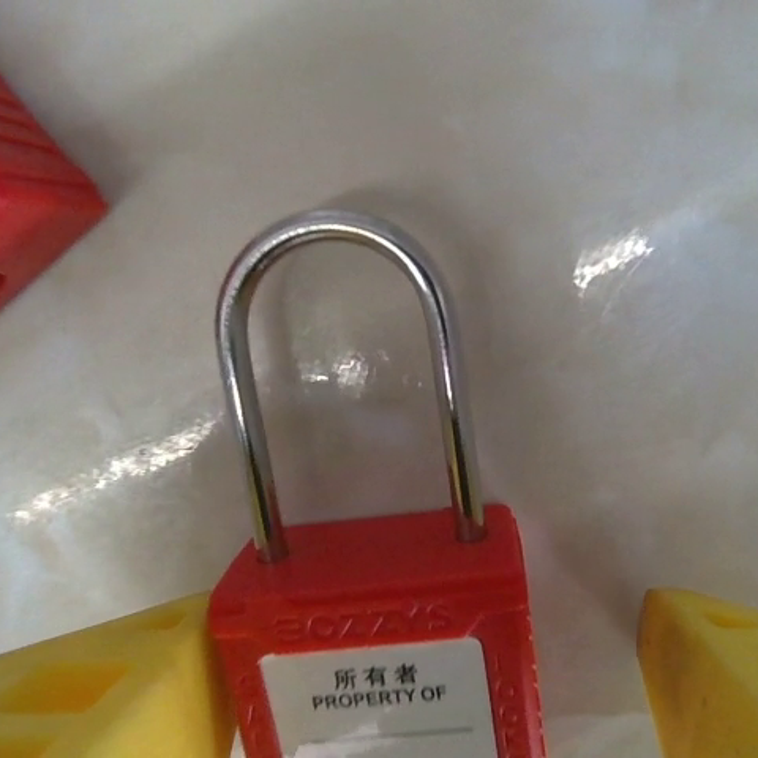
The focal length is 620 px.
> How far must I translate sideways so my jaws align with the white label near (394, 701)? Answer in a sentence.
Compared with the fingertips, the white label near (394, 701) sits off to the side by 0.7 centimetres to the left.
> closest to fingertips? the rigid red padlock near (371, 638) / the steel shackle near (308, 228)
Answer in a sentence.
Between the rigid red padlock near (371, 638) and the steel shackle near (308, 228), my fingertips are closest to the rigid red padlock.
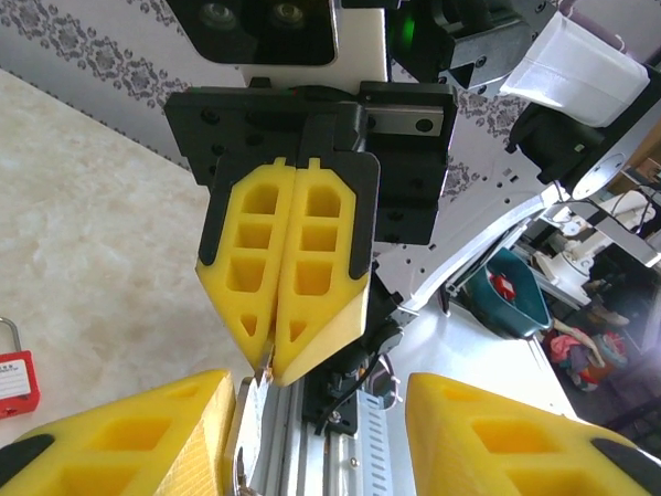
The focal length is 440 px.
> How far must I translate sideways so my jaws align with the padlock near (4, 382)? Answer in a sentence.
Compared with the fingertips, the padlock near (4, 382) sits off to the side by 24.0 centimetres to the left.
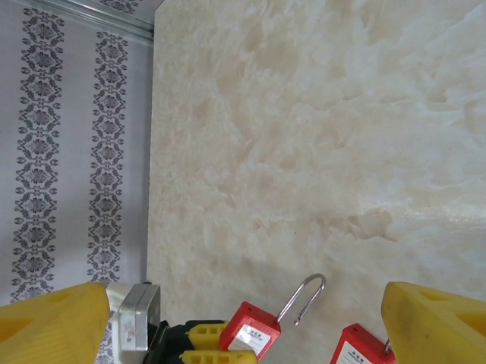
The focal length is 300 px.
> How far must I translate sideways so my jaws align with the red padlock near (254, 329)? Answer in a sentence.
Compared with the fingertips, the red padlock near (254, 329) sits off to the side by 0.9 centimetres to the right.
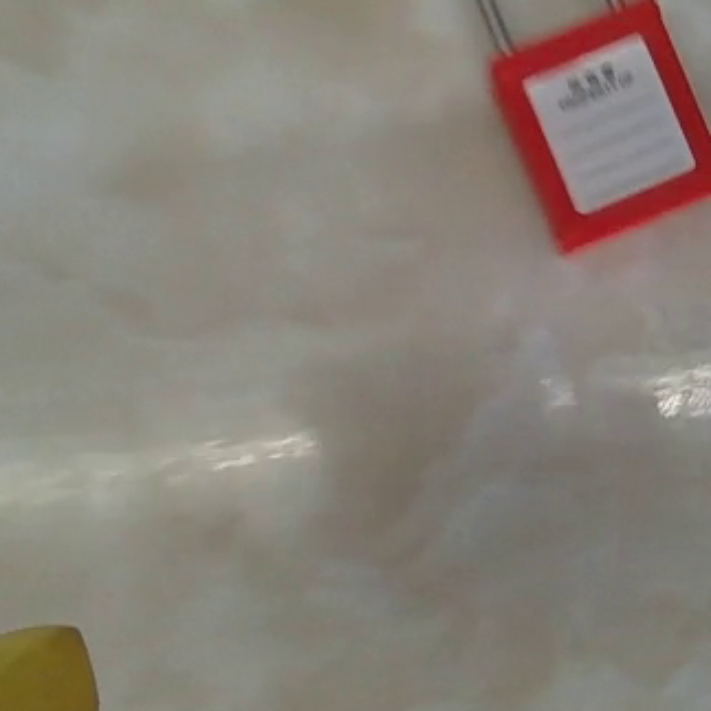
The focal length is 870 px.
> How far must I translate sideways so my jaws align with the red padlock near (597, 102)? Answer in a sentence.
Compared with the fingertips, the red padlock near (597, 102) sits off to the side by 2.5 centimetres to the right.
